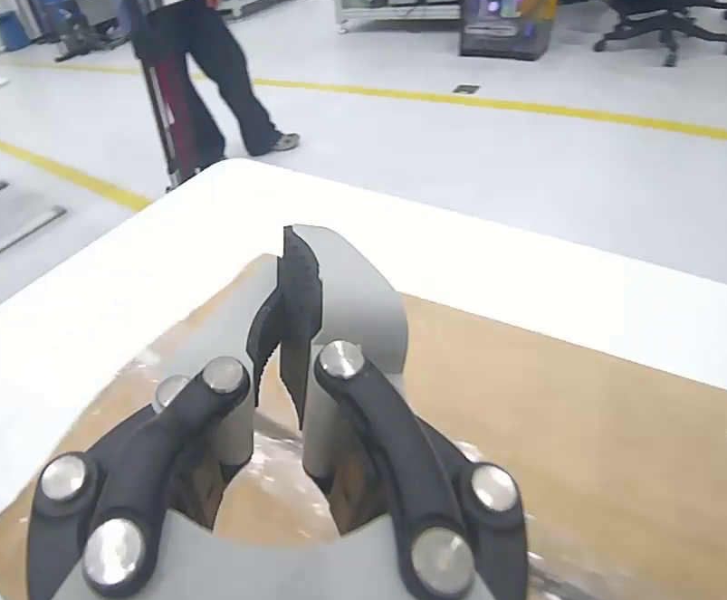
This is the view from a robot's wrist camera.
[INFO] the spot at pixel column 645, row 154 camera distance: 1.7 meters.
[INFO] depth at the spot at pixel column 695, row 372: 0.4 meters.
[INFO] excess range of the spot at pixel column 380, row 115 relative to the spot at pixel column 364, row 274: 2.1 meters.
[INFO] the spot at pixel column 100, row 58 camera range: 3.8 meters.
[INFO] range the spot at pixel column 364, row 274 to the spot at pixel column 695, row 372: 0.4 meters.
[INFO] the spot at pixel column 589, row 33 or the spot at pixel column 424, row 248 farther away: The spot at pixel column 589, row 33.
